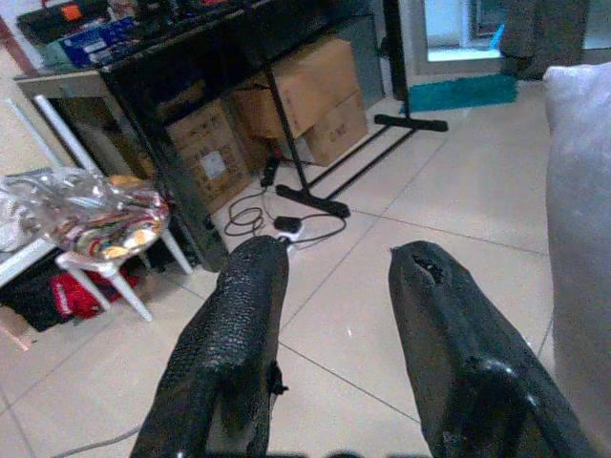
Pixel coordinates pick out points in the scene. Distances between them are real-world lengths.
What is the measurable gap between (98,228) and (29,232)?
1.185ft

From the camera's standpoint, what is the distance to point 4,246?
3.840 ft

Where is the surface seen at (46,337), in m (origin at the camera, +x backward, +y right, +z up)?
(-1.247, -0.851, -0.350)

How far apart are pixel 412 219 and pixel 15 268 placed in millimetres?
1206

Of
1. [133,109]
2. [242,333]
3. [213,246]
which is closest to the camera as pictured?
[242,333]

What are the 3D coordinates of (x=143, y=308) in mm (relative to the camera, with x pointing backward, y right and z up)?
(-1154, -495, -237)

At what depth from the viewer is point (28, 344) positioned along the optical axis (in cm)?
124.1

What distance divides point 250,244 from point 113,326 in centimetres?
130.1

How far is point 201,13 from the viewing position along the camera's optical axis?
1.10 meters

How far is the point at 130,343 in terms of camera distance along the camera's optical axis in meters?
1.13

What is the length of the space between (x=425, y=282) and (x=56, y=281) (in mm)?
1395

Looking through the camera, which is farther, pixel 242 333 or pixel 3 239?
pixel 3 239

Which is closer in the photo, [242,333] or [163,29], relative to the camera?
[242,333]

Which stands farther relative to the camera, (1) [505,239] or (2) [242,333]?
(1) [505,239]

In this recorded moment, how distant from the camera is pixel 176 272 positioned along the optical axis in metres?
1.32

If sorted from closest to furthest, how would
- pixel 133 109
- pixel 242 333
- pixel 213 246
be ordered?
pixel 242 333 → pixel 133 109 → pixel 213 246

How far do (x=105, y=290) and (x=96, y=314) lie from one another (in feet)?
0.29

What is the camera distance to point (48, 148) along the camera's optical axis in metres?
1.40

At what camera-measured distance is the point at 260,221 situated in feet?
4.65

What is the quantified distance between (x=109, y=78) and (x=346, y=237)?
2.533 feet

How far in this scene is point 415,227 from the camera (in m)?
1.19

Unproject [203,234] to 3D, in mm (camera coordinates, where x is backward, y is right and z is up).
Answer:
(-1209, -330, -17)

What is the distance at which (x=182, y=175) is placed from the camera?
112.1 centimetres
